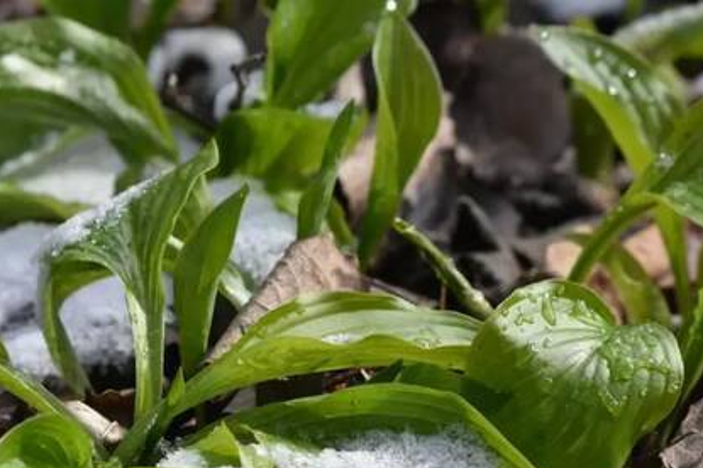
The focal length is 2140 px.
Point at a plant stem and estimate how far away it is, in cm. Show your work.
Position in the image: (446, 272)
Opposite edges: (397, 219), (488, 316)
Size in pixels = sqrt((488 - 397)^2 + (316 - 219)^2) = 133 px
Actual size ≈ 4.7 cm
Depth = focal length * actual size / size in pixels = 2140 * 4.7 / 133 = 75.6 cm
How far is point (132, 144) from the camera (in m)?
0.85
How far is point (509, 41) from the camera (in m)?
0.98
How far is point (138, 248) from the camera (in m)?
0.68
